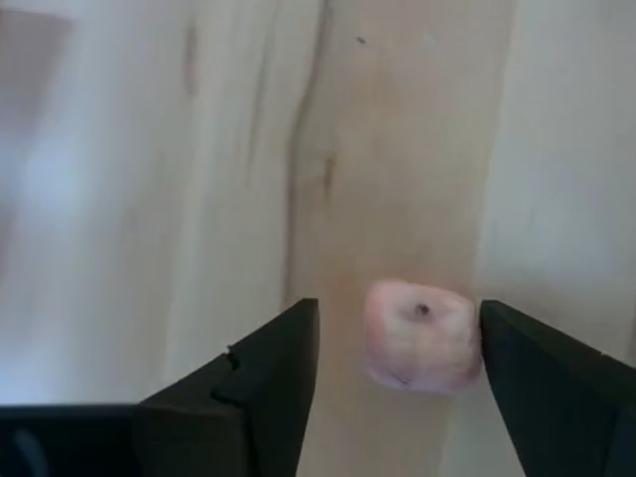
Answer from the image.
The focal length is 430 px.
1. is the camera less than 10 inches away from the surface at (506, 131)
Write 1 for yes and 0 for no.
1
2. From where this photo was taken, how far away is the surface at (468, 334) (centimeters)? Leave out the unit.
10.1
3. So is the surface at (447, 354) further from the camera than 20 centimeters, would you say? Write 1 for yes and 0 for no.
0
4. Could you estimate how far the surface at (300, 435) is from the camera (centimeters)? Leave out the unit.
8.7
